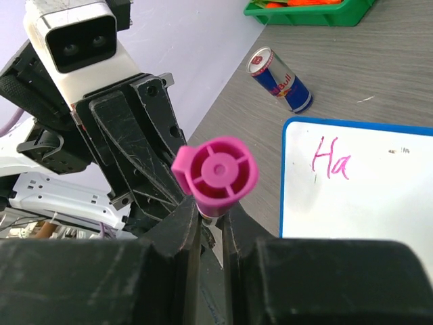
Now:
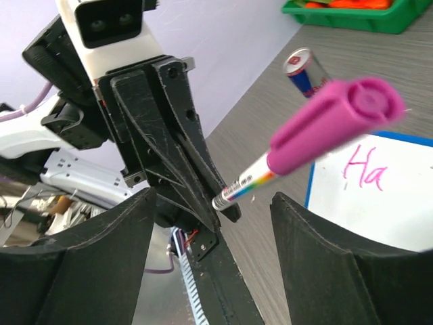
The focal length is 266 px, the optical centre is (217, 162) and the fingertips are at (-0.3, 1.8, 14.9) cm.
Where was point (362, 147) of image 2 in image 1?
[326, 138]
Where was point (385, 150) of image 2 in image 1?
[347, 139]
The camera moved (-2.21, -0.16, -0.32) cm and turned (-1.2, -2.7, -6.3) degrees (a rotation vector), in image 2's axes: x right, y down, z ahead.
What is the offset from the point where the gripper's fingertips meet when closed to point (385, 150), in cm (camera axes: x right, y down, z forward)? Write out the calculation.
In image 1: (347, 139)
Lens distortion: small, but there's too little parallax to triangulate reliably
Depth by eye ≈ 25.0 cm
Right of the camera ≈ 16.0 cm
Down from the camera ≈ -1.1 cm
From the fingertips = (right, down, depth) - fingertips = (16.0, -1.1, 25.0) - (-0.3, 1.8, 14.9) = (16.3, -2.9, 10.1) cm
Is that point where the fingertips would close? no
